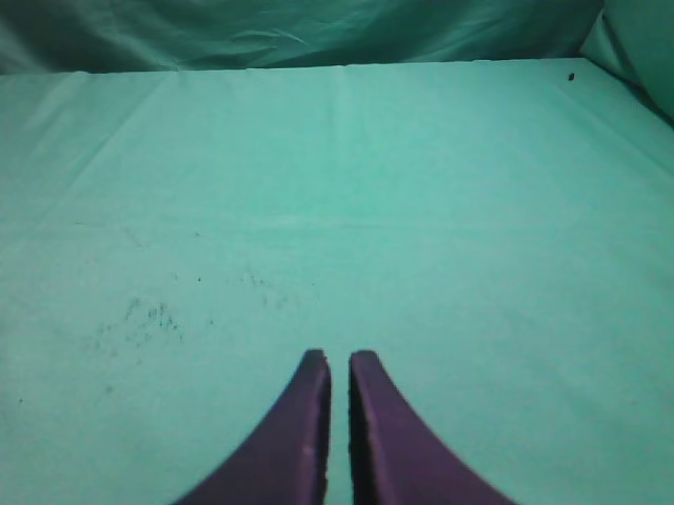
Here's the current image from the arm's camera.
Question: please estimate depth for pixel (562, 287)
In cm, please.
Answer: 33.1

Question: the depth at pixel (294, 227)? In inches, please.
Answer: 15.7

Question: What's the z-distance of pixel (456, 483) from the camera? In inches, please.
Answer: 2.7

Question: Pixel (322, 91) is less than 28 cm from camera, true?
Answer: no

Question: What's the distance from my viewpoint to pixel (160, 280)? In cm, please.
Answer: 35.9

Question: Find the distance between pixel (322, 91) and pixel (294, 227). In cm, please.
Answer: 26.8

